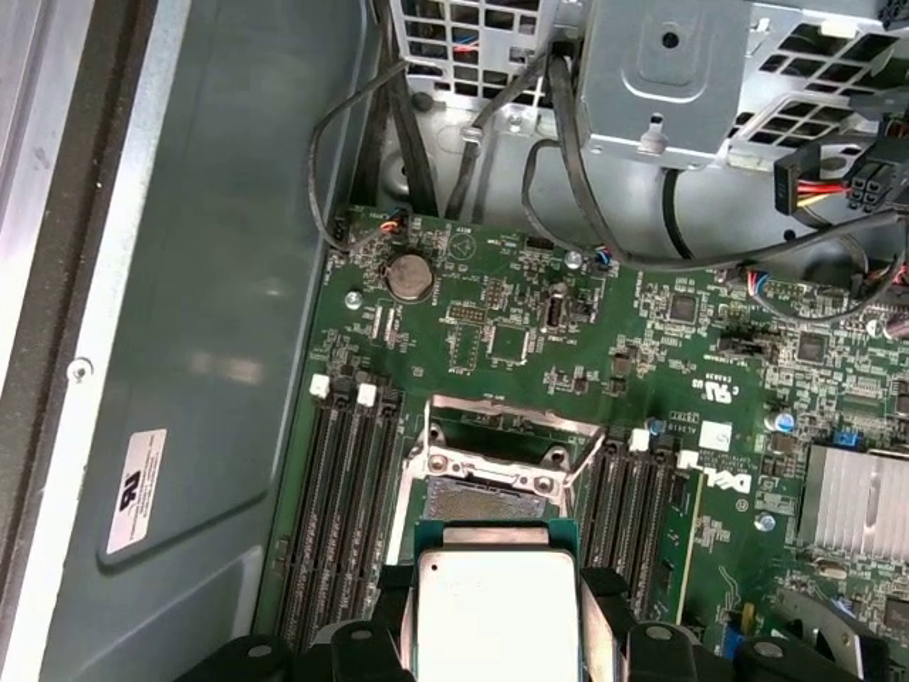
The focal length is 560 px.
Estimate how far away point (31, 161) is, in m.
0.288
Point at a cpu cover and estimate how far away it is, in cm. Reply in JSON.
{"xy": [500, 415], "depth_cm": 24.9}
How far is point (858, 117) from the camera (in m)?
0.224
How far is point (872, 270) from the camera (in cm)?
24.8
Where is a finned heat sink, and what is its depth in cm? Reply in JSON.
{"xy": [859, 498], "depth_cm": 22.9}
